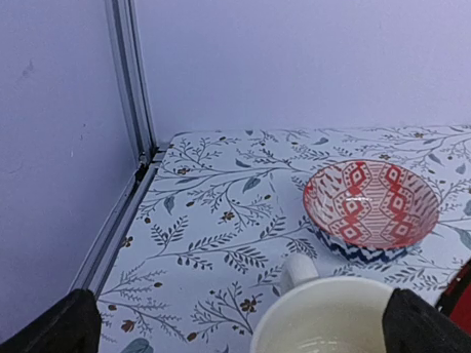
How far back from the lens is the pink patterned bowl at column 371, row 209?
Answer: 12.5 inches
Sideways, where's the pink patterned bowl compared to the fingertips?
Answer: Right 5.0 inches
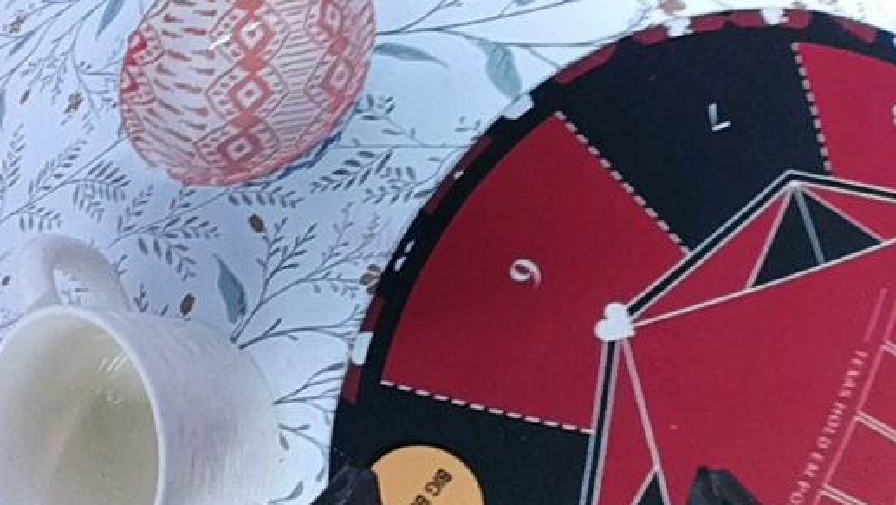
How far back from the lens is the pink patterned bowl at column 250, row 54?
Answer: 10.2 inches
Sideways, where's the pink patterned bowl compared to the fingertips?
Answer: Left 5.4 inches
